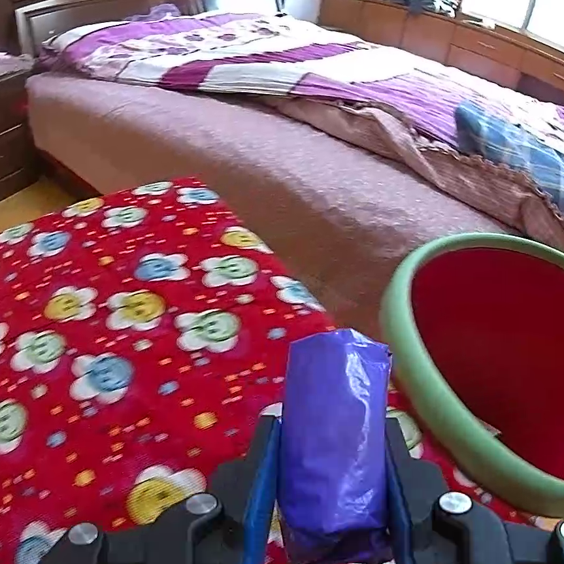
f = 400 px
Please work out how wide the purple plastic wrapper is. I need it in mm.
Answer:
Around 28 millimetres across.
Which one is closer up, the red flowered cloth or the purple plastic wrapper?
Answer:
The purple plastic wrapper is closer.
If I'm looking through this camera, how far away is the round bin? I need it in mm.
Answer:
It's about 377 millimetres away.
